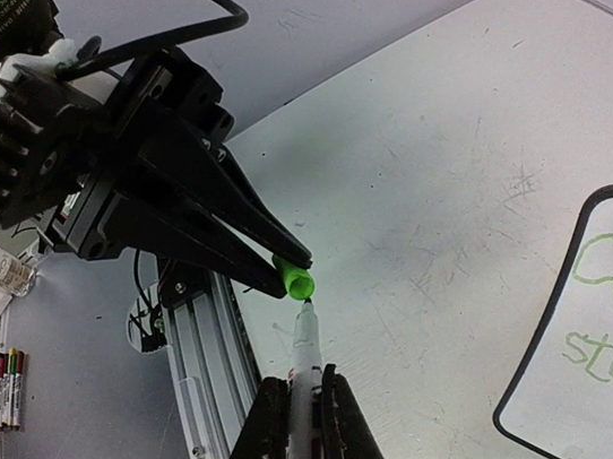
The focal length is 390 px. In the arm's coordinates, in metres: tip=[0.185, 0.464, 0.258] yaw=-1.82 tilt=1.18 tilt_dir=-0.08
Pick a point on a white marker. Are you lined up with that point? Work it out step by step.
White marker: pixel (305, 374)
Where the gripper would land if it went straight down: (420, 437)
Gap right in the image ≈ 0.001 m
Gap up in the image ≈ 0.004 m
Image right, in the arm's axes = (cos(yaw), sin(yaw)) = (cos(-1.82), sin(-1.82)) = (-0.247, -0.969)
Image up, in the arm's axes = (-sin(yaw), cos(yaw)) = (0.969, -0.247)
Move = gap right × image right + gap up × image up = 0.001 × (-0.247, -0.969) + 0.004 × (0.969, -0.247) = (0.004, -0.002) m
New position = tip + move = (0.185, 0.464) + (0.004, -0.002) = (0.189, 0.462) m
Length of the move = √(0.004² + (-0.002)²) = 0.004 m
Lined up (within 0.02 m)? 0.004 < 0.02, so yes
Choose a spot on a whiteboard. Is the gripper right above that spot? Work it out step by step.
Whiteboard: pixel (587, 399)
Where the gripper would land if it went straight down: (420, 437)
Gap right in the image ≈ 0.121 m
Gap up in the image ≈ -0.005 m, ignoring height (the point only appears above the landing spot because of the viewpoint)
Image right, in the arm's axes = (cos(yaw), sin(yaw)) = (cos(-1.82), sin(-1.82)) = (-0.247, -0.969)
Image up, in the arm's axes = (-sin(yaw), cos(yaw)) = (0.969, -0.247)
Move = gap right × image right + gap up × image up = 0.121 × (-0.247, -0.969) + (-0.005) × (0.969, -0.247) = (-0.035, -0.116) m
New position = tip + move = (0.185, 0.464) + (-0.035, -0.116) = (0.150, 0.348) m
Length of the move = √((-0.035)² + (-0.116)²) = 0.121 m
Lined up (within 0.02 m)? 0.121 ≥ 0.02, so no
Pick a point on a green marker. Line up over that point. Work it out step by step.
Green marker: pixel (299, 280)
Where the gripper would land if it went straight down: (420, 437)
Gap right in the image ≈ -0.014 m
Gap up in the image ≈ 0.050 m
Image right, in the arm's axes = (cos(yaw), sin(yaw)) = (cos(-1.82), sin(-1.82)) = (-0.247, -0.969)
Image up, in the arm's axes = (-sin(yaw), cos(yaw)) = (0.969, -0.247)
Move = gap right × image right + gap up × image up = -0.014 × (-0.247, -0.969) + 0.050 × (0.969, -0.247) = (0.052, 0.001) m
New position = tip + move = (0.185, 0.464) + (0.052, 0.001) = (0.237, 0.465) m
Length of the move = √(0.052² + 0.001²) = 0.052 m
Lined up before moving (within 0.02 m)? 0.052 ≥ 0.02, so no
